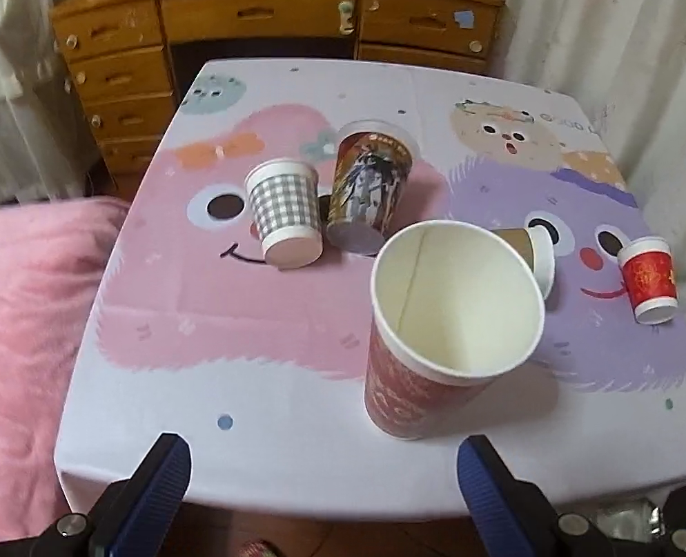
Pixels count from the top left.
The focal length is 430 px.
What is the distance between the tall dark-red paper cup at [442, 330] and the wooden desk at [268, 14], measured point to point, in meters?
1.006 m
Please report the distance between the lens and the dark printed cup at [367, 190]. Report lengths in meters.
0.389 m
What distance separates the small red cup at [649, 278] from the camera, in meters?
0.381 m
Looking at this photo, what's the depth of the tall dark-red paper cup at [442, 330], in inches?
10.5 in
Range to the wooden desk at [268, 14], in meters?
0.928 m
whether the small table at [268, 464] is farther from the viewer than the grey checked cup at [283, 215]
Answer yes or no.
No
